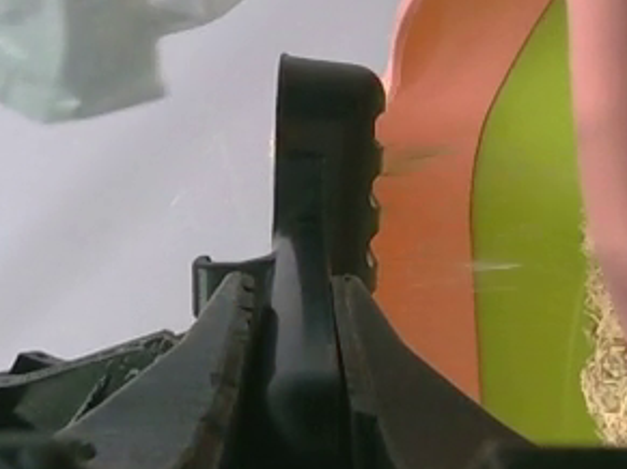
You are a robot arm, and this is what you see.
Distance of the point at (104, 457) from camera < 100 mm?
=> yes
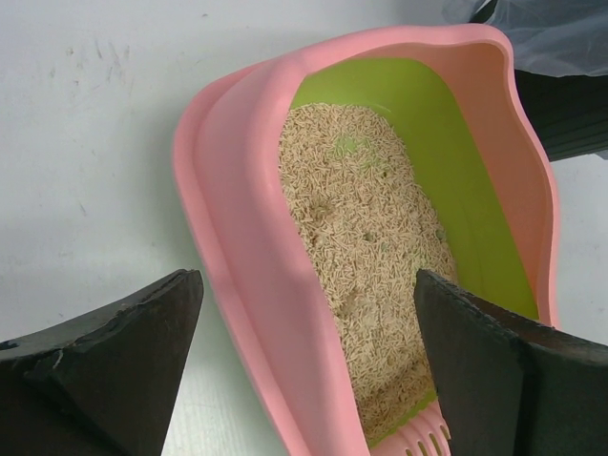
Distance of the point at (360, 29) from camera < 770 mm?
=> yes
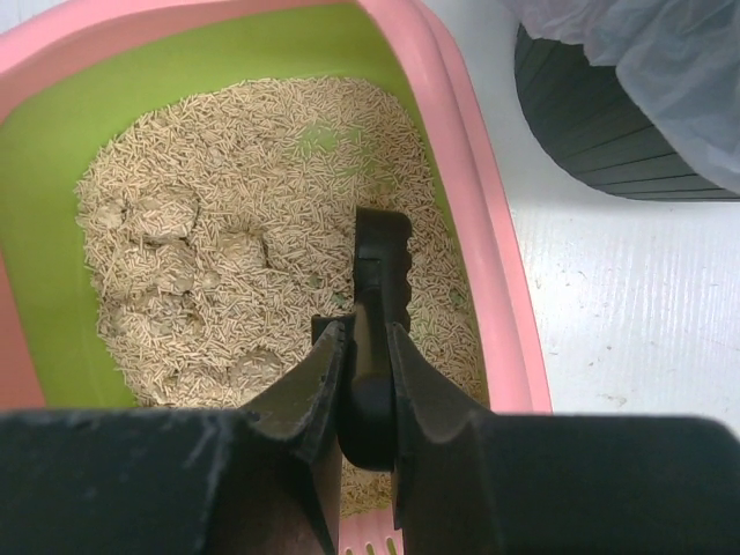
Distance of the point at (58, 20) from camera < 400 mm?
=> yes
